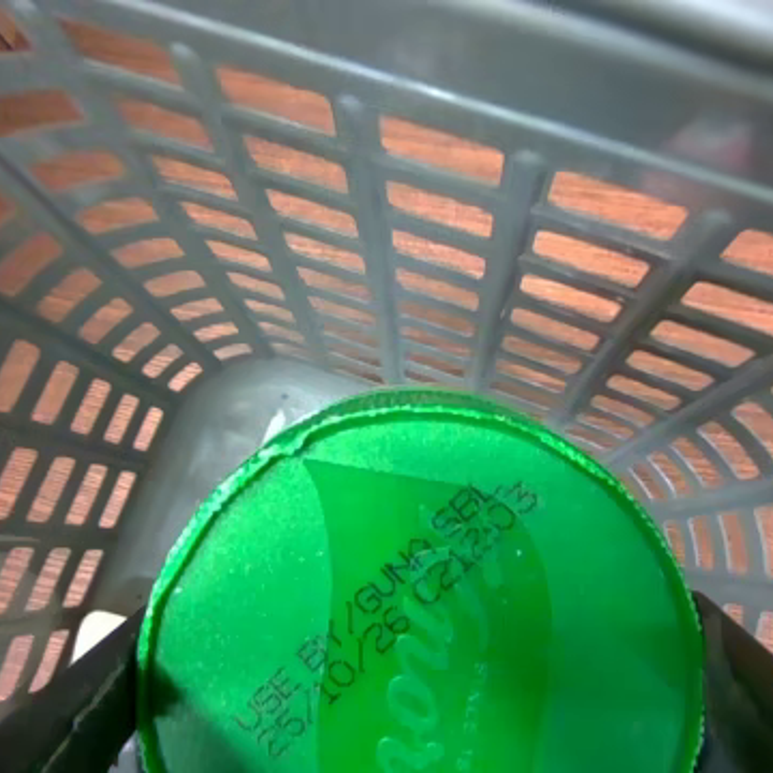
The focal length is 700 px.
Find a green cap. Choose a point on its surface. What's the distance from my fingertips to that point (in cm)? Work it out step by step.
Where the fingertips would meet: at (421, 635), depth ≈ 9.5 cm
Green cap: at (419, 615), depth ≈ 8.3 cm
Ahead = object depth − fingertip depth = 8.3 − 9.5 = -1.2 cm
Right of the fingertips ≈ 0.0 cm
Down from the fingertips ≈ -0.7 cm
Total distance = √(ahead² + right² + down²) = √((-1.2)² + 0.0² + (-0.7)²) = 1.4 cm
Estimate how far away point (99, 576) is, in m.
0.311
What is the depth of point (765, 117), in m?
0.101
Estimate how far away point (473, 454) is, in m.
0.084
